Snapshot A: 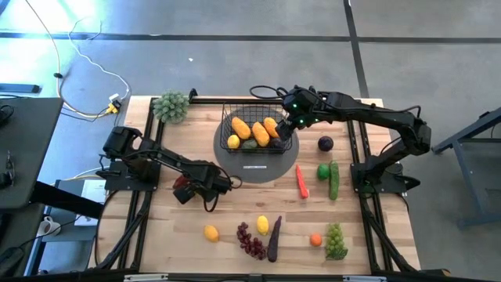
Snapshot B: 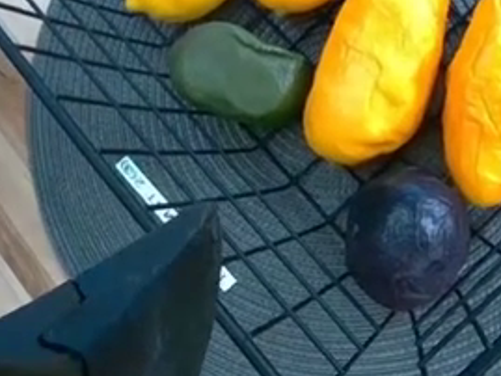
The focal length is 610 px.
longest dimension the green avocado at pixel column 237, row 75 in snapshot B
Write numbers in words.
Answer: seventy-three millimetres
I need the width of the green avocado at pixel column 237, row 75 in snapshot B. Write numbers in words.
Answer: forty-four millimetres
